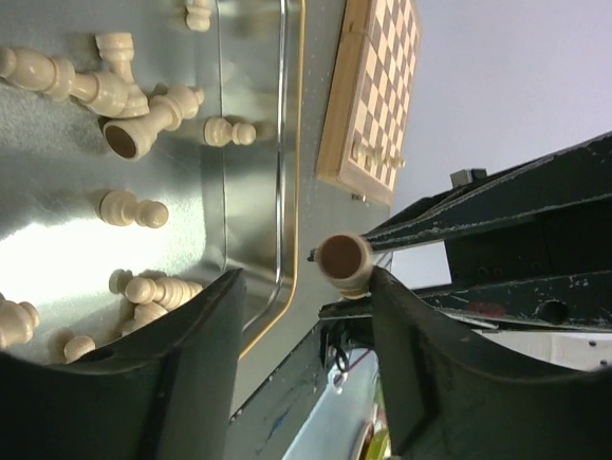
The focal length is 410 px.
The photo places the tin @ [261, 130] at a depth of 23.1 cm.
Looking at the board @ [377, 68] and the point at [292, 100], the camera sits closer to the point at [292, 100].
From the viewpoint, the point at [383, 90] is farther than the point at [246, 47] by approximately 27.0 cm.
Behind the point at [409, 393], at a greater camera distance, sits the point at [546, 249], by 7.5 cm.
The point at [241, 407] appears at a camera distance of 34.3 cm.
Measured from the camera, the point at [140, 300] is 19.1 cm away.
Going straight from the point at [292, 100] to the board @ [377, 68] covers 27.5 cm.
